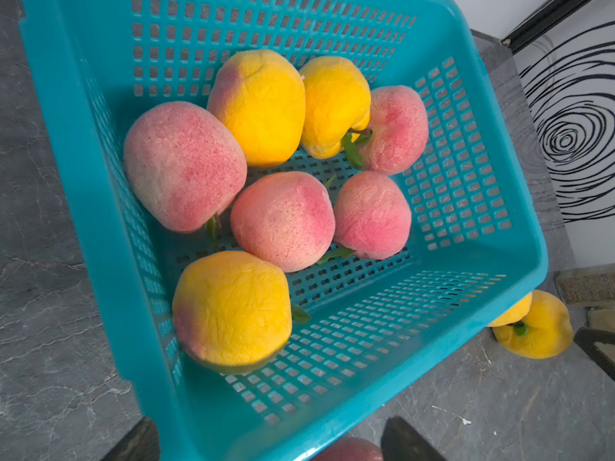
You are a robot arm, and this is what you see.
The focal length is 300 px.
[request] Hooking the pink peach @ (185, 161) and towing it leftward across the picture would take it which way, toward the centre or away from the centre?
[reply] Away from the centre
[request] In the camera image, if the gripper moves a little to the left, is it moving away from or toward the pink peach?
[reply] Toward
